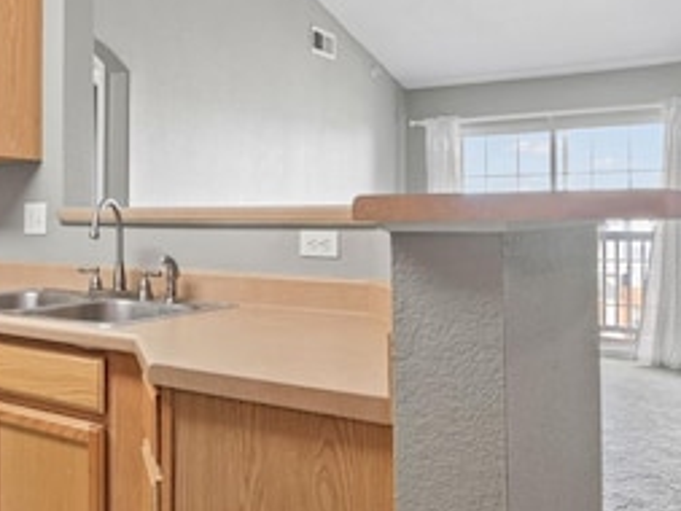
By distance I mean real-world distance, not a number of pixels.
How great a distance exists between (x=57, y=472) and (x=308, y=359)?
2.36 feet

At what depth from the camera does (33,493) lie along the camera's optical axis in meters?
1.71

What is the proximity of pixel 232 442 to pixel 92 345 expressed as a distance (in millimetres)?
529

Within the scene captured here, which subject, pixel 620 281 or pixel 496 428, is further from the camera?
pixel 620 281

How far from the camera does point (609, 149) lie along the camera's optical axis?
283 inches

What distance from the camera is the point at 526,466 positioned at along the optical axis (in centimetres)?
101

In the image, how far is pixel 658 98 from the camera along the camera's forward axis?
6849 mm

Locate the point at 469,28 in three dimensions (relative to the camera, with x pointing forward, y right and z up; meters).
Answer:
(6.16, 0.92, 1.76)

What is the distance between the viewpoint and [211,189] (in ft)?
14.6

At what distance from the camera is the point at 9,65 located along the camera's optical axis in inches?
95.6

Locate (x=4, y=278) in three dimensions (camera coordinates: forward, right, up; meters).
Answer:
(2.67, -1.27, -0.09)

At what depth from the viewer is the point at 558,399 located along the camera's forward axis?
45.7 inches

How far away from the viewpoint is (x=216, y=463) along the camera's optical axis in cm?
125

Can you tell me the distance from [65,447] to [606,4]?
201 inches

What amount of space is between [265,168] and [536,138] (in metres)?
3.25

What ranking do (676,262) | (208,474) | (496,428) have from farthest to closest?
(676,262)
(208,474)
(496,428)

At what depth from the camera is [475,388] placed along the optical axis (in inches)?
37.5

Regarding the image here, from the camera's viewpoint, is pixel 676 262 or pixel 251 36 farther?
pixel 676 262

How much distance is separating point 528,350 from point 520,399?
0.21ft

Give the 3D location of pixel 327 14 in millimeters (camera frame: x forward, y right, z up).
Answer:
(5978, -149, 1879)

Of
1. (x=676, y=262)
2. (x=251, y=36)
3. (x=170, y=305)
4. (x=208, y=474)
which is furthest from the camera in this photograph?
(x=676, y=262)

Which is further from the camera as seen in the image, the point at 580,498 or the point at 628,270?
the point at 628,270

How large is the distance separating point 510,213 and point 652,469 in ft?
11.2
